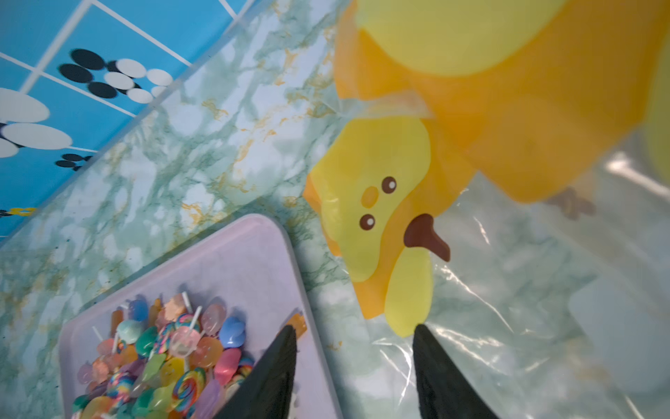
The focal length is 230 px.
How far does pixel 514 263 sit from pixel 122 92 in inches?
15.85

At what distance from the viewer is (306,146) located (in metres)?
0.188

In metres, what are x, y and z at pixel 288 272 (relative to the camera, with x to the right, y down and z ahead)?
(-0.046, 0.049, 0.182)

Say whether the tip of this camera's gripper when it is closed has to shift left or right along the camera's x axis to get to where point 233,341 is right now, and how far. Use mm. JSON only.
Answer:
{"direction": "left", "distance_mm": 92}

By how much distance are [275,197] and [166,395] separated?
16.3 cm

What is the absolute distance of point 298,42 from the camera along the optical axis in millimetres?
199

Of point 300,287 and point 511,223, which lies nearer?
point 511,223

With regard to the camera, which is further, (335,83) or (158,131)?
(158,131)

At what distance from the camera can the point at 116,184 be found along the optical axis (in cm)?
28.6

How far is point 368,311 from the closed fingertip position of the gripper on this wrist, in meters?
0.038

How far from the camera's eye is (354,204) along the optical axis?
0.366 ft

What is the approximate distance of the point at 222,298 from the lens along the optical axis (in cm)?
20.5

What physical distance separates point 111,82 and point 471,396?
387 mm

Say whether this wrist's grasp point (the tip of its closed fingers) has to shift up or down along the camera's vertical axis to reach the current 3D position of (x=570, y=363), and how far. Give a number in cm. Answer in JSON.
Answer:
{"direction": "down", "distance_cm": 2.7}

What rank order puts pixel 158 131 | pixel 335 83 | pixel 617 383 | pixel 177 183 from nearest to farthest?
pixel 617 383
pixel 335 83
pixel 177 183
pixel 158 131

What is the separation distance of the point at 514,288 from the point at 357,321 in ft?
0.323

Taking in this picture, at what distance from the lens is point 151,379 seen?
7.47 inches

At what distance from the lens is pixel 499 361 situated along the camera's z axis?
13.3 centimetres

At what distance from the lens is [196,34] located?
0.236 metres

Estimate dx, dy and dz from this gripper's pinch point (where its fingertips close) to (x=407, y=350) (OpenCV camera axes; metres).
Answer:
(0.038, 0.036, 0.055)

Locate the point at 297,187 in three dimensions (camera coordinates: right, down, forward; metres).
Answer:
(-0.041, -0.014, 0.189)

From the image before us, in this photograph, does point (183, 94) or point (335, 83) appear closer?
point (335, 83)

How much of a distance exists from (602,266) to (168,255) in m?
0.338

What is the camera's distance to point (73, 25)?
0.680ft

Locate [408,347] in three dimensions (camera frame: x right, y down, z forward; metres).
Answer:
(0.039, 0.085, 0.151)

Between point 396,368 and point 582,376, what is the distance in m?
0.096

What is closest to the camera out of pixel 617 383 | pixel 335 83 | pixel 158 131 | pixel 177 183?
pixel 617 383
